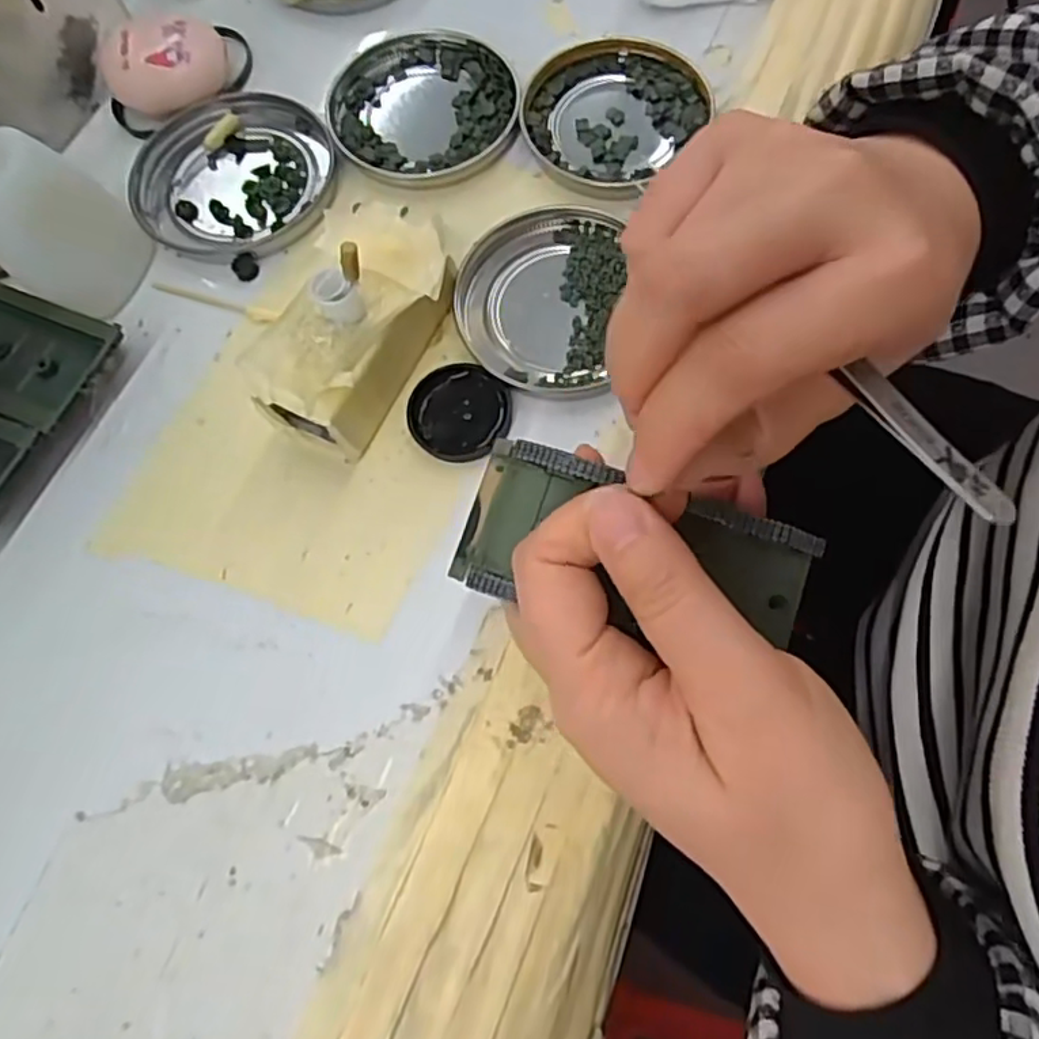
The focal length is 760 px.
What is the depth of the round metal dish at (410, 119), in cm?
32.4
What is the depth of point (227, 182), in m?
0.305
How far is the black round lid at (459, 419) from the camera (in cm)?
27.2
